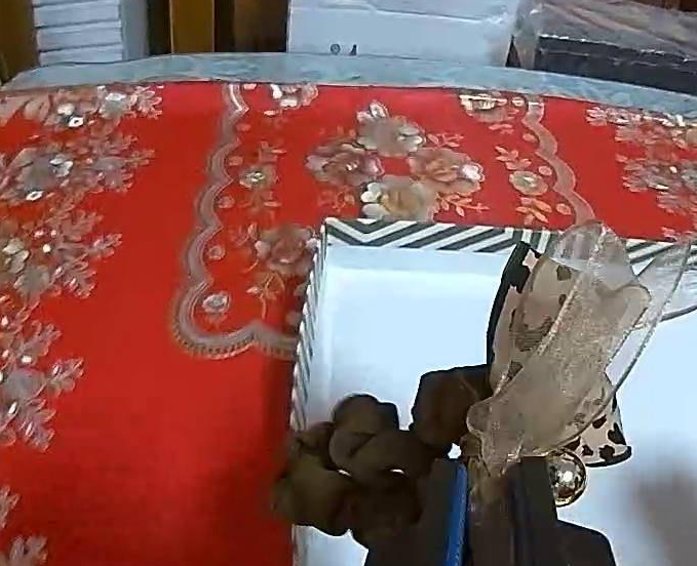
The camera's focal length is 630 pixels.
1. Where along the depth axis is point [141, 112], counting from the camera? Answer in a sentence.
Measured from the camera, point [141, 112] is 506 mm away.
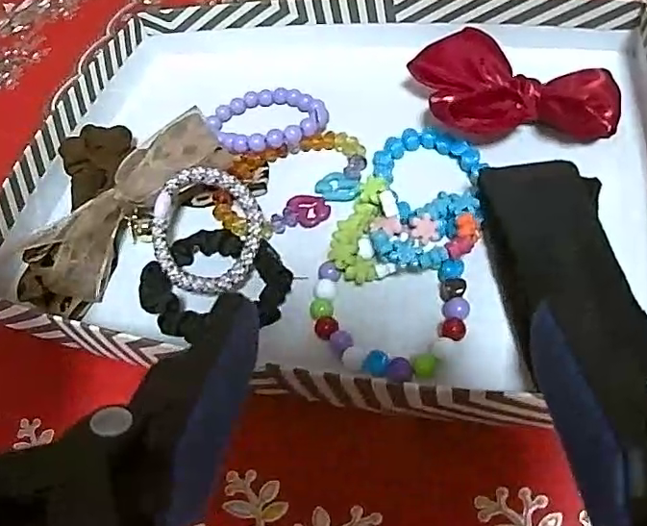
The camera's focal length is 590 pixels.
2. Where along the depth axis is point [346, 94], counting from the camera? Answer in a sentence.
Measured from the camera, point [346, 94] is 319 mm away.
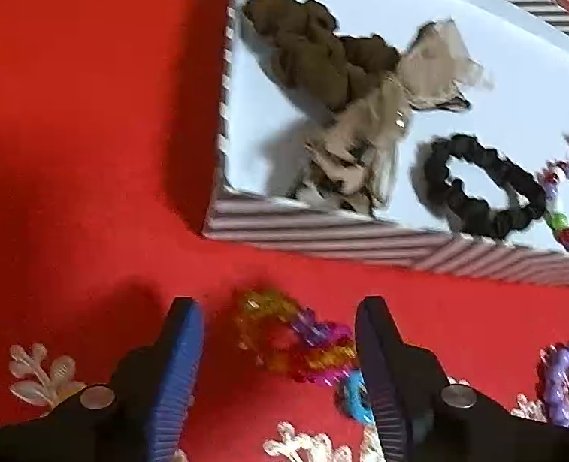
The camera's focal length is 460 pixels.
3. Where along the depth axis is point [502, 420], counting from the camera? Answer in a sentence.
Measured from the camera, point [502, 420] is 72 mm away.
